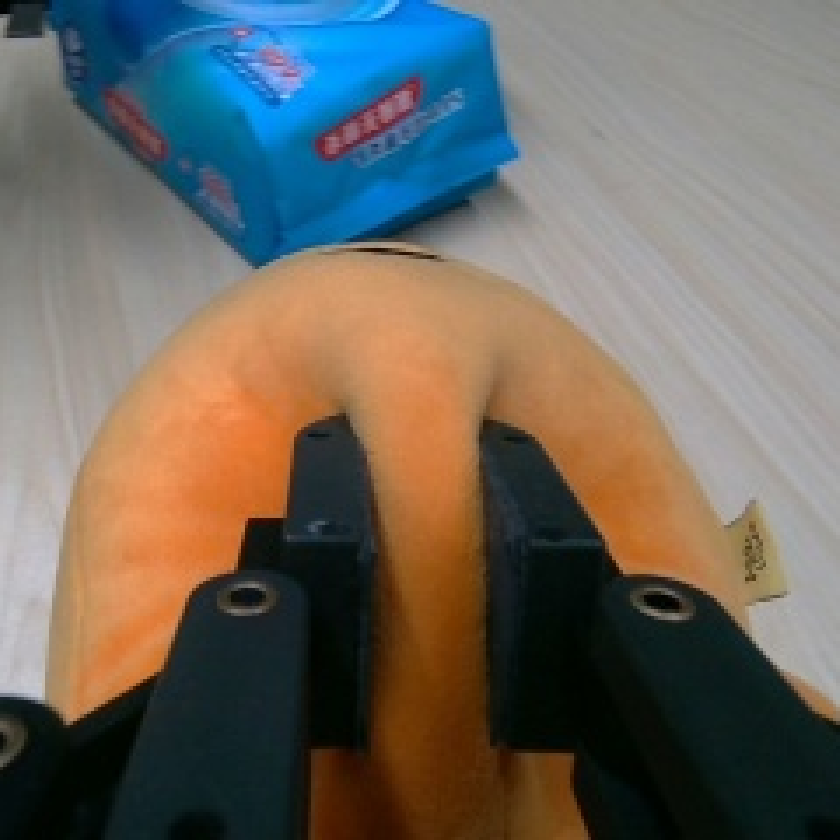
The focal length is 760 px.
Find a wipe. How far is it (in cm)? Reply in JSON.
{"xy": [306, 113], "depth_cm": 25.4}
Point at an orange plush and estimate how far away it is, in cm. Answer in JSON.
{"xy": [376, 334], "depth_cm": 9.8}
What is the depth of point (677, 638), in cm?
6.2
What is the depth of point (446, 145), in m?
0.288
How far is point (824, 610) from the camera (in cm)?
20.2
